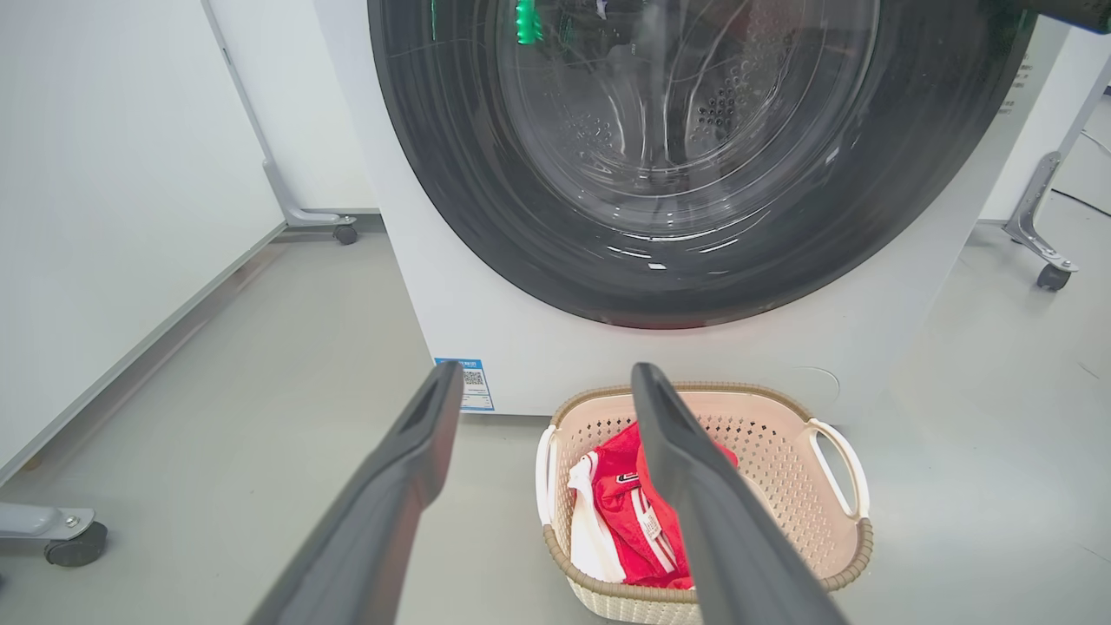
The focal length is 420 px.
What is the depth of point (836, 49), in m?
0.32
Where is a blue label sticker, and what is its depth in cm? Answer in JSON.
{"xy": [476, 389], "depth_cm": 59.0}
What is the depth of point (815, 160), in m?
0.36
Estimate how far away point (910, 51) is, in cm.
28.3
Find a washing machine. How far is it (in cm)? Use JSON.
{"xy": [684, 176], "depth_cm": 41.4}
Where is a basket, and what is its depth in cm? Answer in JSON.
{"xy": [758, 424], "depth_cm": 48.4}
